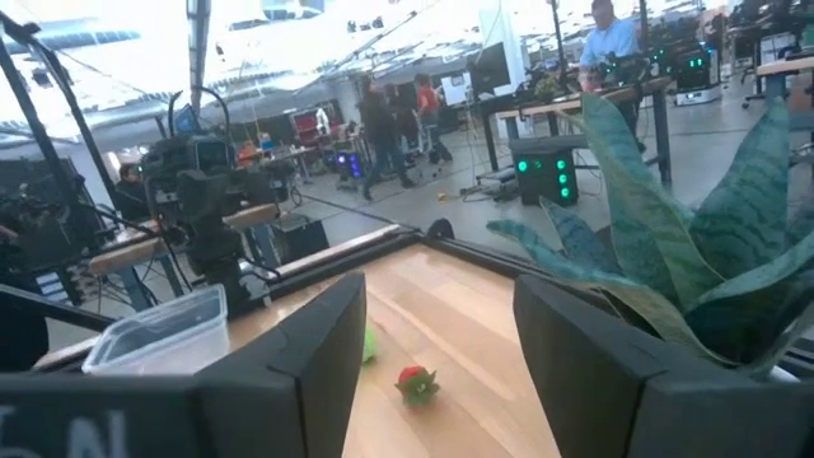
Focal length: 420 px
The off-center distance of the potted plant at <707, 272> from the gripper centerline is 118 millimetres right.
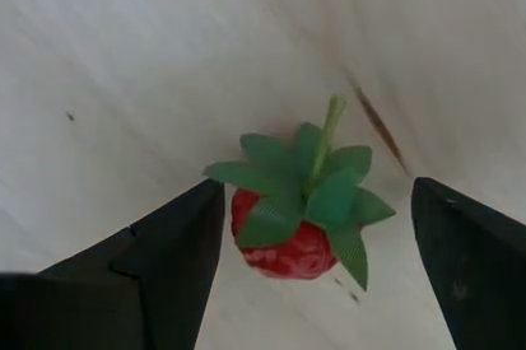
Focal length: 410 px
The off-center distance of the small red strawberry at <303, 208> from the gripper centerline is 5 millimetres left.
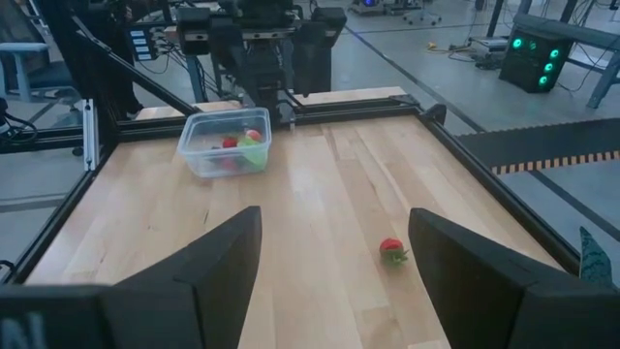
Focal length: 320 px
The off-center distance of the small red strawberry at <392, 251> from the gripper centerline is 101 millimetres right.
